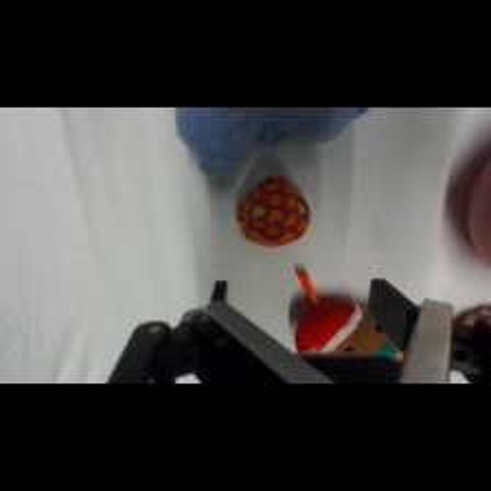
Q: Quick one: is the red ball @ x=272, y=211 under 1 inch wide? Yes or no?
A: no
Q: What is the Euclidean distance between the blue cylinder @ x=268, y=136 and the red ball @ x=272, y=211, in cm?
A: 6.2 centimeters
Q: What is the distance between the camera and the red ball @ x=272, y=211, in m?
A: 0.224 meters
